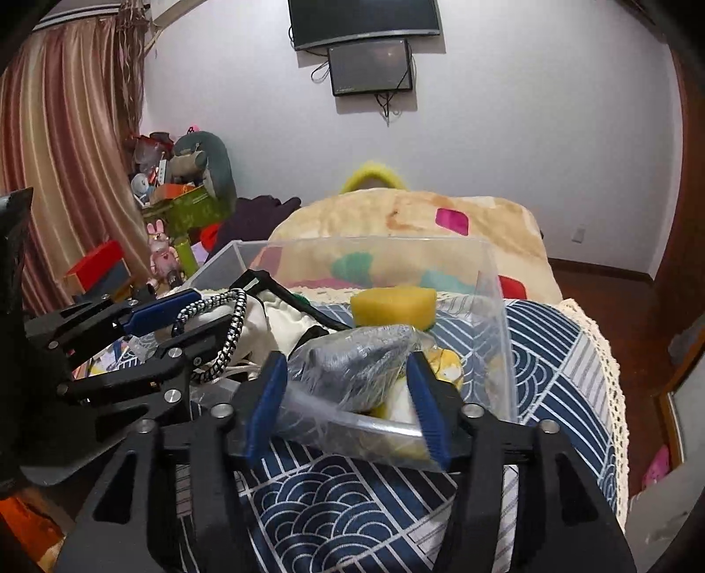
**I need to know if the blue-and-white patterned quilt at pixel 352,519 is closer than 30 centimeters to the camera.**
Yes.

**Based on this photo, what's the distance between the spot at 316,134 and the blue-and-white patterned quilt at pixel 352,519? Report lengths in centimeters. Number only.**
155.6

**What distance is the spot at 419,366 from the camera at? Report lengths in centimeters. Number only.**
10.2

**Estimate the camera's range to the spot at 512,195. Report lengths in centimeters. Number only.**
119.8

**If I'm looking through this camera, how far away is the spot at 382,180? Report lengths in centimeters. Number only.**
136.1

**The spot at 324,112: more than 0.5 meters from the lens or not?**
Yes.

